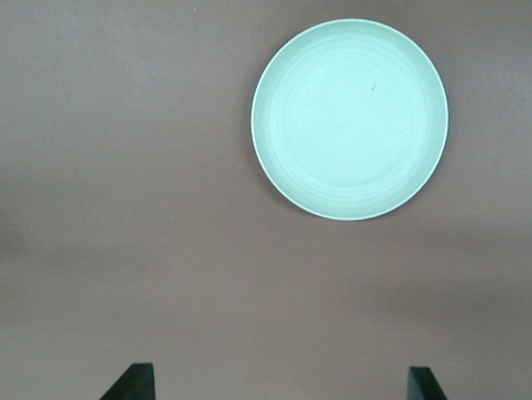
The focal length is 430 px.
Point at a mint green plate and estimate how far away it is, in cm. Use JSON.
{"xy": [351, 114], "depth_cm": 50.9}
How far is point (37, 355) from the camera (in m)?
0.586
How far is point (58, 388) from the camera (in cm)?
59.6
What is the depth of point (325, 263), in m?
0.555
